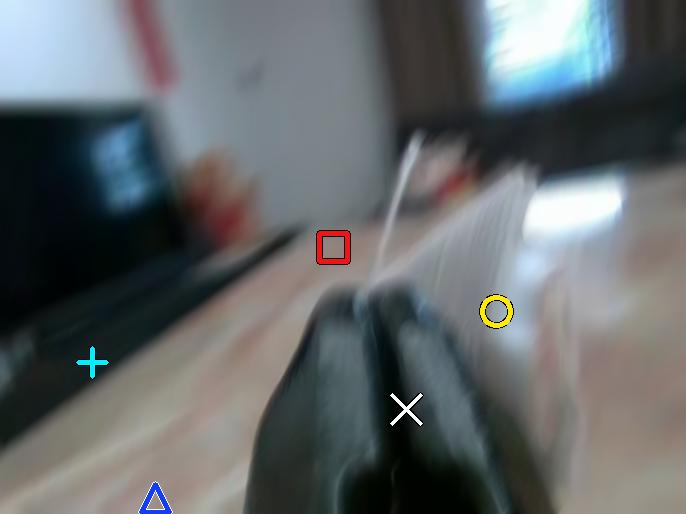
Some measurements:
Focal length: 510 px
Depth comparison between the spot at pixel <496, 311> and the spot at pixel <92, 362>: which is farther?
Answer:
the spot at pixel <92, 362>
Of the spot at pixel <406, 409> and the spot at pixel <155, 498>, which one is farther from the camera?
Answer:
the spot at pixel <155, 498>
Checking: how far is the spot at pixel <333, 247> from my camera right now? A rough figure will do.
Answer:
92 cm
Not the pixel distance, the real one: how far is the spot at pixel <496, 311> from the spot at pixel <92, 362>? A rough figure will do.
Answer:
87 cm
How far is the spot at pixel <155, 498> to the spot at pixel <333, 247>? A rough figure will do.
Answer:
61 cm
